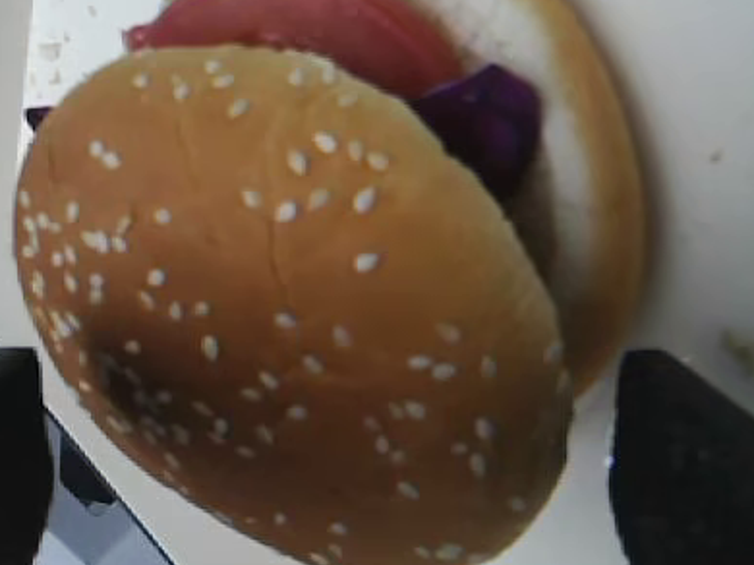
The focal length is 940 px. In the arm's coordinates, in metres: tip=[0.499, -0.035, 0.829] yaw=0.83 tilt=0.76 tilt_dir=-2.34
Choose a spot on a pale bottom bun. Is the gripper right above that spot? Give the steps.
Pale bottom bun: at (559, 134)
Spot straight below the gripper: (330, 423)
Offset right in the picture ≈ 0.011 m
Offset up in the picture ≈ 0.033 m
Picture right, in the arm's axes = (cos(yaw), sin(yaw)) = (cos(0.83), sin(0.83)) = (0.675, 0.738)
Picture up, in the arm's axes = (-sin(yaw), cos(yaw)) = (-0.738, 0.675)
Move = offset right × picture right + offset up × picture up = 0.011 × (0.675, 0.738) + 0.033 × (-0.738, 0.675) = (-0.017, 0.030) m
Target = tip + move = (0.499, -0.035) + (-0.017, 0.030) = (0.482, -0.005) m
Length of the move = √((-0.017)² + 0.030²) = 0.034 m
Lined up (within 0.02 m)? 0.034 ≥ 0.02, so no
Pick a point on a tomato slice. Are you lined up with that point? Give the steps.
Tomato slice: at (298, 18)
Spot straight below the gripper: (330, 423)
Offset right in the picture ≈ -0.023 m
Offset up in the picture ≈ 0.045 m
Picture right, in the arm's axes = (cos(yaw), sin(yaw)) = (cos(0.83), sin(0.83)) = (0.675, 0.738)
Picture up, in the arm's axes = (-sin(yaw), cos(yaw)) = (-0.738, 0.675)
Move = offset right × picture right + offset up × picture up = -0.023 × (0.675, 0.738) + 0.045 × (-0.738, 0.675) = (-0.049, 0.013) m
Target = tip + move = (0.499, -0.035) + (-0.049, 0.013) = (0.450, -0.022) m
Length of the move = √((-0.049)² + 0.013²) = 0.051 m
Lined up (within 0.02 m)? 0.051 ≥ 0.02, so no
